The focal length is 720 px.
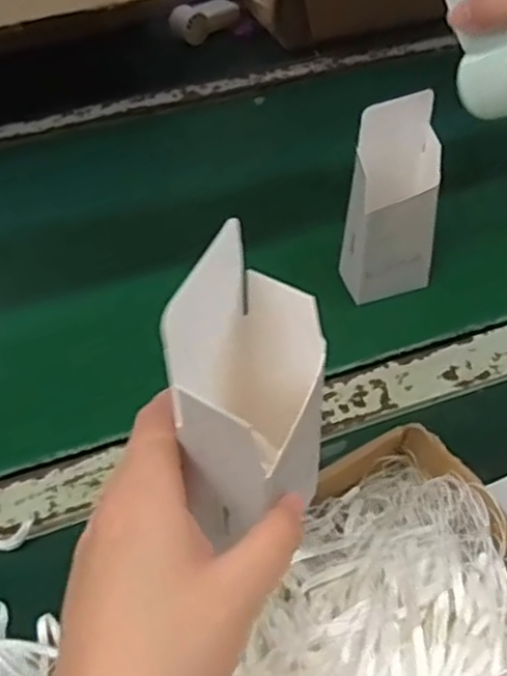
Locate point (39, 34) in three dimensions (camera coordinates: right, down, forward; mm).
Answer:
(-270, -384, 907)

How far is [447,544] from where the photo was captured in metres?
0.388

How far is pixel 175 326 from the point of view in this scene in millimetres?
243

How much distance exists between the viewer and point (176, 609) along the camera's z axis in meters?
0.244

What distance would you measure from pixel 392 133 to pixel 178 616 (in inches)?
13.91

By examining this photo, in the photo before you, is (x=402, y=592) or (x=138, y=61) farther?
(x=138, y=61)

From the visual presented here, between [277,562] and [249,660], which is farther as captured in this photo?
[249,660]

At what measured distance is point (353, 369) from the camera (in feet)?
1.730

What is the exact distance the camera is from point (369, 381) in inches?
20.09

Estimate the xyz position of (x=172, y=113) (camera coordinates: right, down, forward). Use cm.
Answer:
(-8.7, -24.2, 77.2)

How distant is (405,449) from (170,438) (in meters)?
0.210

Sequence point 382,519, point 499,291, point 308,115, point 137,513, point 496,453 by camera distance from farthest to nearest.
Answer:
point 308,115 > point 499,291 > point 496,453 > point 382,519 > point 137,513

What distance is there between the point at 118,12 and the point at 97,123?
0.237 m

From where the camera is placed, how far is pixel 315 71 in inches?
31.96

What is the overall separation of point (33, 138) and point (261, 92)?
0.818 feet

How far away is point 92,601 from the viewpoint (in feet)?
0.806

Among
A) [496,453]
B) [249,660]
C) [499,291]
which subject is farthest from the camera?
[499,291]

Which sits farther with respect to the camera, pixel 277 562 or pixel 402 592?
pixel 402 592

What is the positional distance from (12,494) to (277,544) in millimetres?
265

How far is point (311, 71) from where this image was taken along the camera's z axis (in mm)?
810

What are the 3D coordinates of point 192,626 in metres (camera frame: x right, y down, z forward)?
(-0.020, 0.093, 0.244)

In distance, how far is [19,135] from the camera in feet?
2.474

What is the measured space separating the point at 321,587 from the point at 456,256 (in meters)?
0.379
